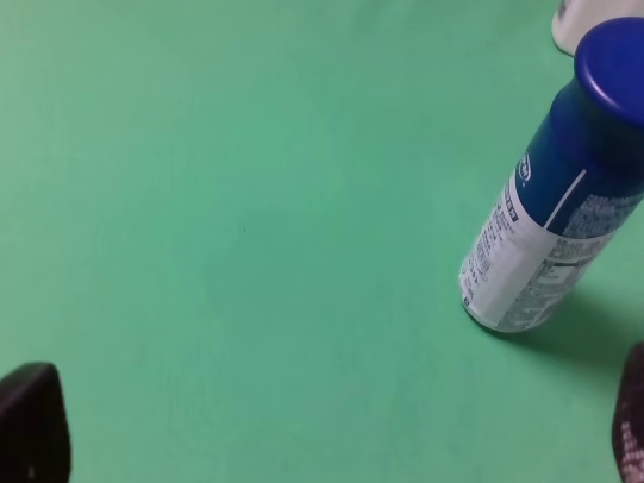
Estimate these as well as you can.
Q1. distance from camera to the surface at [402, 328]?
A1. 374 millimeters

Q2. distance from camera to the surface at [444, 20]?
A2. 486 millimeters

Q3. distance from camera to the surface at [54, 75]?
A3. 433 millimeters

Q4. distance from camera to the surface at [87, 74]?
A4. 436 millimeters

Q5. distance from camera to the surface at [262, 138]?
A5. 425 millimeters

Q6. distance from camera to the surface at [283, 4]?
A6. 480 millimeters

